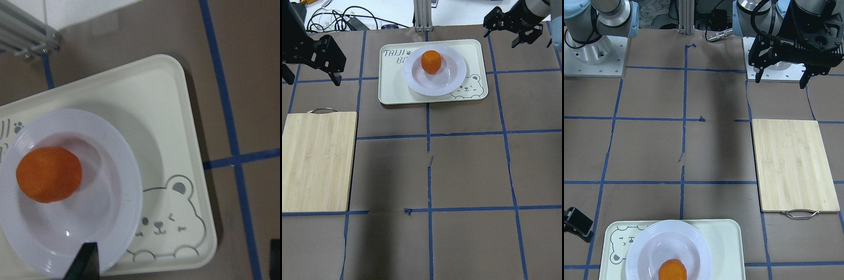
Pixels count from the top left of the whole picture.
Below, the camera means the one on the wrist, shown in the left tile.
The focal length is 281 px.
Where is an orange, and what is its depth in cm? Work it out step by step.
Location: (48, 175)
Edges: (16, 180), (81, 167)
Span in pixels = sqrt((81 - 16)^2 + (180 - 167)^2) = 66 px
True span: about 8.0 cm
Depth = focal length * true span / span in pixels = 281 * 8.0 / 66 = 34.1 cm
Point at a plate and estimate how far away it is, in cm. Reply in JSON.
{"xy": [121, 199], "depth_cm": 36.1}
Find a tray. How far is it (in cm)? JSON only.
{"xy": [172, 115], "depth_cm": 35.4}
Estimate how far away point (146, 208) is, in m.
0.36
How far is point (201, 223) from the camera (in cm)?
33.8
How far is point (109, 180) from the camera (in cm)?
37.8
